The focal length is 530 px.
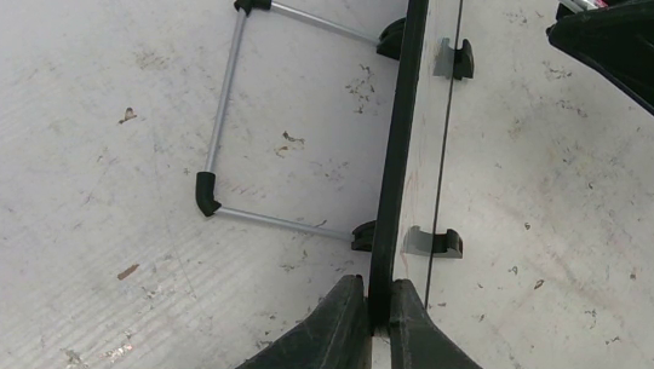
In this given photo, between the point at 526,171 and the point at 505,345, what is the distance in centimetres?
13.6

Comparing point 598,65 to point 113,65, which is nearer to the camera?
point 598,65

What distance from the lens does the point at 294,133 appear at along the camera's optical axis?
353 mm

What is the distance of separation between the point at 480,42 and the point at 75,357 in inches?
13.83

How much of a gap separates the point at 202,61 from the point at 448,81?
174mm

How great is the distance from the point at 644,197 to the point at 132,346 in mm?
409

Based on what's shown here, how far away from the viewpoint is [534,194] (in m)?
0.391

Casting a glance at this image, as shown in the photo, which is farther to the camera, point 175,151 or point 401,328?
point 175,151

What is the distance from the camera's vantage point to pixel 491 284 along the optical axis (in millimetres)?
360

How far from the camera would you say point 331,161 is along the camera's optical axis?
13.93 inches

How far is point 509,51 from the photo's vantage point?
1.388 ft

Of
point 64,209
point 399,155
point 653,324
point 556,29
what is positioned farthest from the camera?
point 653,324

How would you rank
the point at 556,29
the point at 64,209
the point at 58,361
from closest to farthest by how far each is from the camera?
the point at 556,29 → the point at 58,361 → the point at 64,209

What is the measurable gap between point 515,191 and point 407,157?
281 mm

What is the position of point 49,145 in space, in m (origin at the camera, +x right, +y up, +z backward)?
(-0.151, 0.020, -0.312)

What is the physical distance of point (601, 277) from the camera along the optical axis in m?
0.387

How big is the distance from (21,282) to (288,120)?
0.575ft

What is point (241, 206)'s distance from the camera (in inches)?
12.99

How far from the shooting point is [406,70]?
0.470ft

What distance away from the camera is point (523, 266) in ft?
1.217

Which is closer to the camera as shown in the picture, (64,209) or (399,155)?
(399,155)

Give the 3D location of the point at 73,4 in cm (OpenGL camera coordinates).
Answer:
(-14.7, 10.5, -33.9)

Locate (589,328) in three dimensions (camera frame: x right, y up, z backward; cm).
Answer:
(20.1, -11.0, -37.1)
